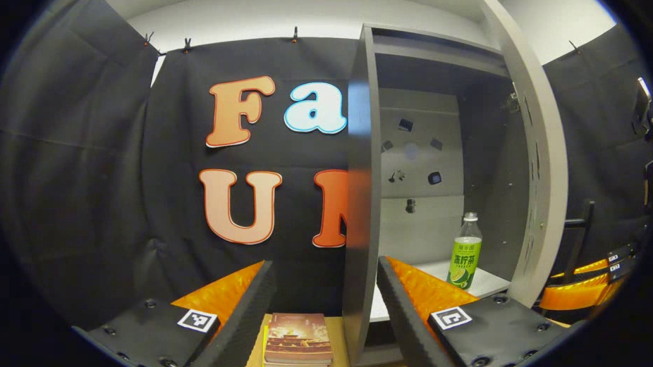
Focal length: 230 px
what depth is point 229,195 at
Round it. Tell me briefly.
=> 0.75 m or so.
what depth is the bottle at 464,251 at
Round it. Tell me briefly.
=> 0.38 m or so.
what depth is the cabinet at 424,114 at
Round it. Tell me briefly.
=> 0.63 m or so.
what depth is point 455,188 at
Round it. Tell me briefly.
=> 0.62 m or so.
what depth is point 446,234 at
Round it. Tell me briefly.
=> 0.61 m or so.
